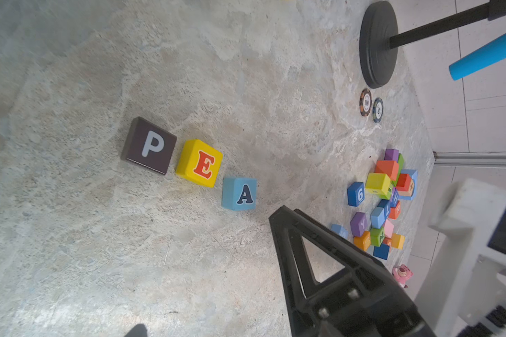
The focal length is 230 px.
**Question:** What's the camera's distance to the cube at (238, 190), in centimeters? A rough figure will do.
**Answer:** 21 cm

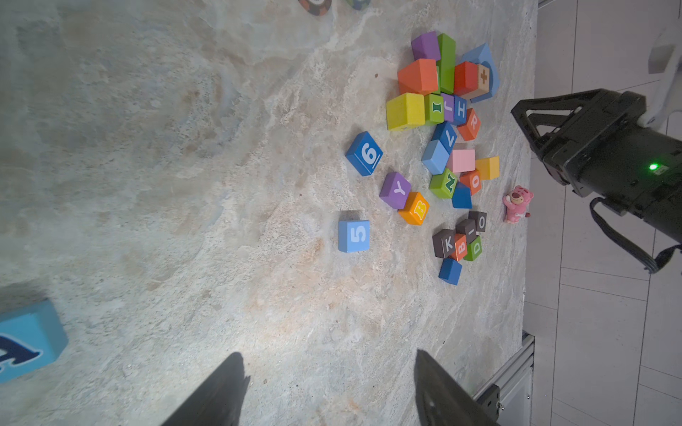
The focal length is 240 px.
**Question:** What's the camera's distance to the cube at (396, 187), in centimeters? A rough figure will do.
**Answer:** 27 cm

